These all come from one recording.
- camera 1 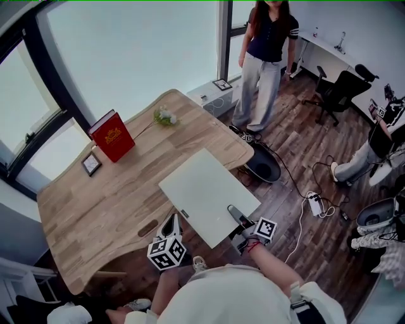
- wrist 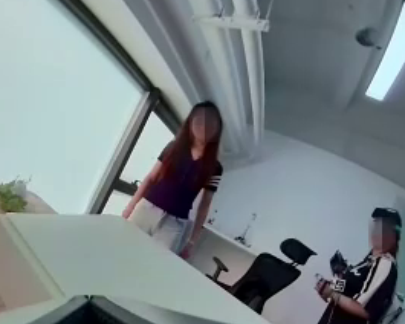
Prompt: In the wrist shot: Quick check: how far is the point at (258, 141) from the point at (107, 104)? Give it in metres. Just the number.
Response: 1.81

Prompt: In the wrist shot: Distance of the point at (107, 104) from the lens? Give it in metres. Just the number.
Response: 1.57

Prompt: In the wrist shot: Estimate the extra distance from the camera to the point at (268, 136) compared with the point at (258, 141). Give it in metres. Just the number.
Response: 0.66

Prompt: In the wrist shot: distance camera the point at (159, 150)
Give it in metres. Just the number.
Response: 2.48

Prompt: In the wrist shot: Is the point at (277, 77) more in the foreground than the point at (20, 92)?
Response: No.

